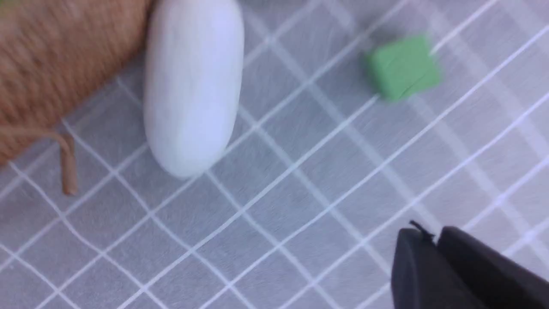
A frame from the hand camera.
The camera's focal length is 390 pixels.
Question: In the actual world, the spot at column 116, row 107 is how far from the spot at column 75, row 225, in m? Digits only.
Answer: 0.091

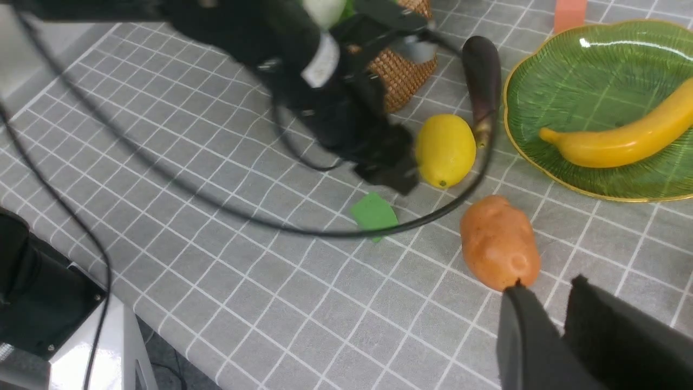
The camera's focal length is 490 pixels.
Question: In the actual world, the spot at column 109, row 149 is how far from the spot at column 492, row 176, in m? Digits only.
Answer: 0.554

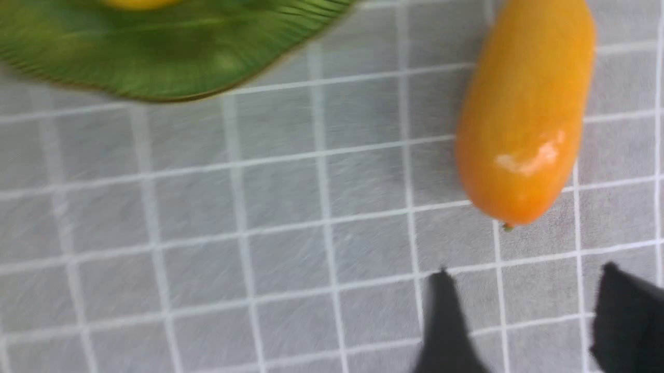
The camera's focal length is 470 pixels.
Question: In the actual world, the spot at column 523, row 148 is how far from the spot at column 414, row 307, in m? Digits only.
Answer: 0.122

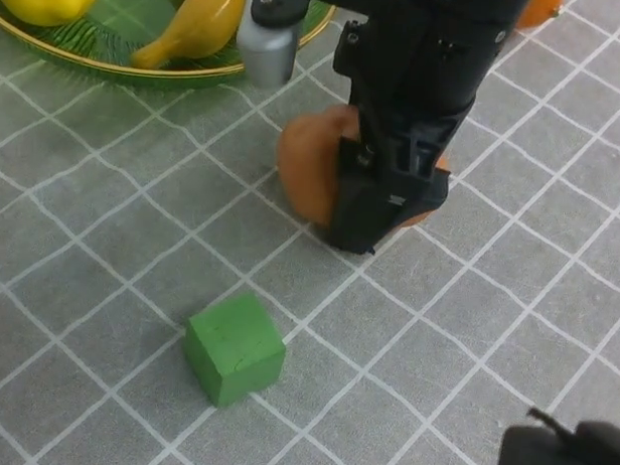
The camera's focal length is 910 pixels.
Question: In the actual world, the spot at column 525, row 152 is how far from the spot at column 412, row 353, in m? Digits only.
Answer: 0.164

